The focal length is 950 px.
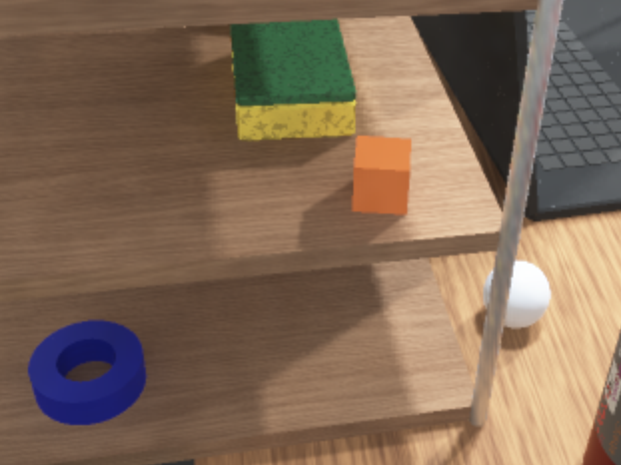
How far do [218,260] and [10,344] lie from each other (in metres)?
0.201

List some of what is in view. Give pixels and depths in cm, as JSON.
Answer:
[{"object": "sponge", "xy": [292, 80], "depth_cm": 50.9}]

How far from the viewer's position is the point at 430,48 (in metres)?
0.872

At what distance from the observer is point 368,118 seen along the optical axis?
1.748ft

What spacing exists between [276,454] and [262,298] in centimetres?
11.2

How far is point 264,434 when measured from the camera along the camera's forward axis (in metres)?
0.531

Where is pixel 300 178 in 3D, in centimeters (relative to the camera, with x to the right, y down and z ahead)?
(-0.5, -2.8, 49.0)

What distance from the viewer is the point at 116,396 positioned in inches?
21.01

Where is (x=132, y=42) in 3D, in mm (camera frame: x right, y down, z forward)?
(-108, -117, 595)

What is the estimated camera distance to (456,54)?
767mm

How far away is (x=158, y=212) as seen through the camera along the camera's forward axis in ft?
1.540

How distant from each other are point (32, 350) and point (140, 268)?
0.566 feet

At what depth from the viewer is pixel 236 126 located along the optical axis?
1.725ft

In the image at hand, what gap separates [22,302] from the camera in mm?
611
